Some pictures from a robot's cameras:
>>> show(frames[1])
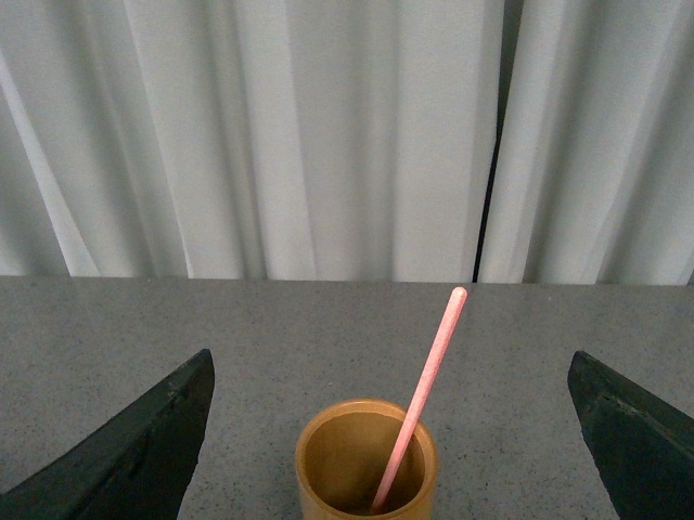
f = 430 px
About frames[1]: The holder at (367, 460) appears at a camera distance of 0.302 m.
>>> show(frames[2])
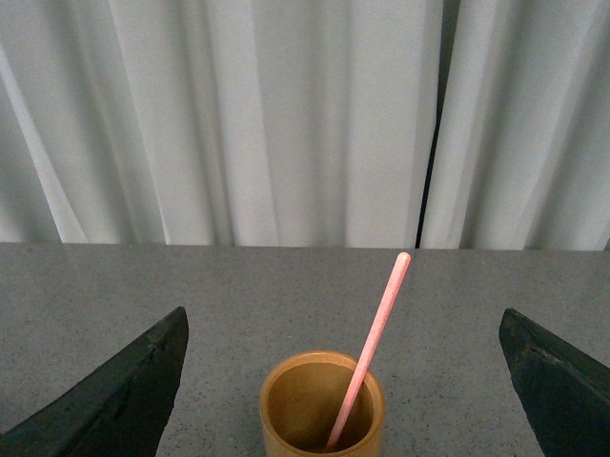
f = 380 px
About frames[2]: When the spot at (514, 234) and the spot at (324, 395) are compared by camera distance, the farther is the spot at (514, 234).
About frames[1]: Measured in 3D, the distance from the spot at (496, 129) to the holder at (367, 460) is 0.442 m.
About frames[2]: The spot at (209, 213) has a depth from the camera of 0.668 m.
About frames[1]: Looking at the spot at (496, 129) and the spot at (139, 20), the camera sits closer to the spot at (139, 20).
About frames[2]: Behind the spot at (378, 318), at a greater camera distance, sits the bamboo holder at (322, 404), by 0.041 m.
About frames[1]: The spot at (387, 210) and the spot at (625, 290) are 0.375 m apart.
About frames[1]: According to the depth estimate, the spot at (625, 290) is 0.639 m from the camera.
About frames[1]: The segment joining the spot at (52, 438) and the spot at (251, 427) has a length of 0.193 m.
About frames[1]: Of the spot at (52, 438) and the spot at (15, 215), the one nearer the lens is the spot at (52, 438).
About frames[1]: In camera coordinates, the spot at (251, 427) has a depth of 0.424 m.
